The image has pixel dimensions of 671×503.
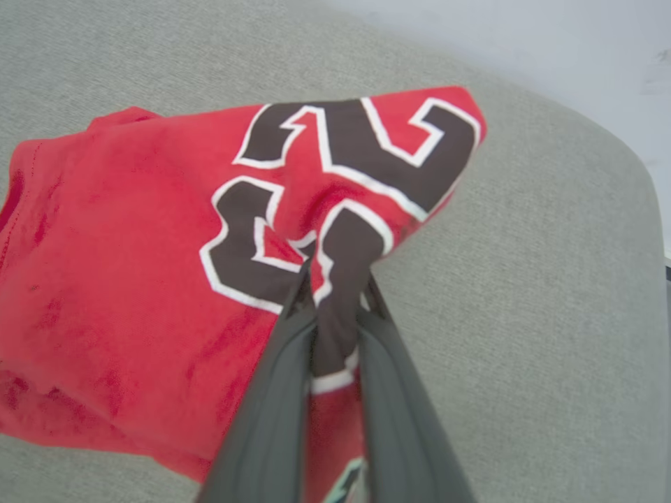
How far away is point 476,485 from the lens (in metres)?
0.191

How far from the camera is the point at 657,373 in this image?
0.244 m

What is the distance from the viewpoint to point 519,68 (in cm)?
43.9

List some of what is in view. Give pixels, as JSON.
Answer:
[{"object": "shirt", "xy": [116, 279]}]

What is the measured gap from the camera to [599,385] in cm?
22.8

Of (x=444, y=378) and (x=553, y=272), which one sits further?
(x=553, y=272)

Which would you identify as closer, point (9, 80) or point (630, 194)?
point (9, 80)

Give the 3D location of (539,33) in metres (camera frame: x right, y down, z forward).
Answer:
(0.244, -0.261, 0.396)

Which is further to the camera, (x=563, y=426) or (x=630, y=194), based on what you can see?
(x=630, y=194)

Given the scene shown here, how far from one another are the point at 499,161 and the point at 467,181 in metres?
0.041

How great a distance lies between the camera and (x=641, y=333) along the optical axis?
0.822 feet

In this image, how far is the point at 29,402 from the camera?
0.151 metres

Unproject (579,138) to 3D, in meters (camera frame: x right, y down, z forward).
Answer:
(0.227, -0.105, 0.313)

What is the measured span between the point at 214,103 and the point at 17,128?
0.122 metres

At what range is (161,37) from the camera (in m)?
0.246

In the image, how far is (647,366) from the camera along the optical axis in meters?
0.243

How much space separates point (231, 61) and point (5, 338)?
22.1 cm

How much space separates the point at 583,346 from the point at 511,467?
9.9cm
